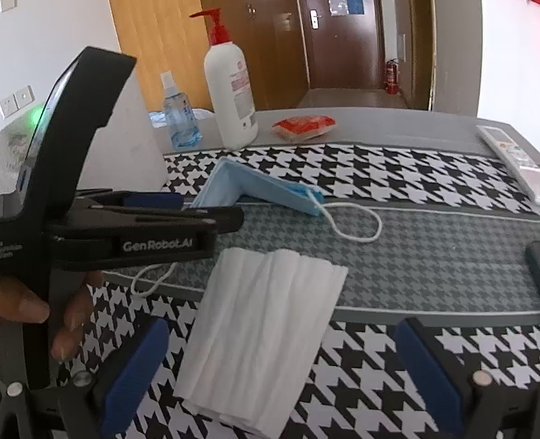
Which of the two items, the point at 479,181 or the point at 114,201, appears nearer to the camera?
the point at 114,201

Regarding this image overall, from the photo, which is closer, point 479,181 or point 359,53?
point 479,181

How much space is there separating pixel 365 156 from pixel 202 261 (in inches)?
8.40

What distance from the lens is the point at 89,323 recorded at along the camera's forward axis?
0.183 m

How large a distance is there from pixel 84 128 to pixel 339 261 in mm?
174

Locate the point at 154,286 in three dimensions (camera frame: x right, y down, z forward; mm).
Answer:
(-89, 50, 199)

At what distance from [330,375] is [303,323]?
0.112 ft

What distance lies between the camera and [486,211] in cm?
20.4

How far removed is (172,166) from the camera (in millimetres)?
379

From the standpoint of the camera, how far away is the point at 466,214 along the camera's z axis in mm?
206

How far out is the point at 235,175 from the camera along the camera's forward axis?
0.830 feet

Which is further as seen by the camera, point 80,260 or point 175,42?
point 175,42

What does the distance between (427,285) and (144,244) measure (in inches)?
6.67

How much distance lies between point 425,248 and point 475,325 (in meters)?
0.072

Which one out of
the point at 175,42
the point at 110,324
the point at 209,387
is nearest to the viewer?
the point at 209,387

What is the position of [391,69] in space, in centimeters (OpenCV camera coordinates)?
(146.5, -187.8, 288.3)

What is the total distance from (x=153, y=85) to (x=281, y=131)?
141.8 cm

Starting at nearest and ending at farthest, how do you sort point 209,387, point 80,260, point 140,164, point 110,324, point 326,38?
point 80,260
point 209,387
point 110,324
point 140,164
point 326,38

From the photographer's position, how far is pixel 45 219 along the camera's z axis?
89 millimetres

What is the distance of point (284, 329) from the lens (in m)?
0.149

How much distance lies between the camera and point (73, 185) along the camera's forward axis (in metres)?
0.099

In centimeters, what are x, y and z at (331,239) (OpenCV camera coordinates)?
(4.7, 1.5, 21.1)

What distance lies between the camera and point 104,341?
6.59 inches
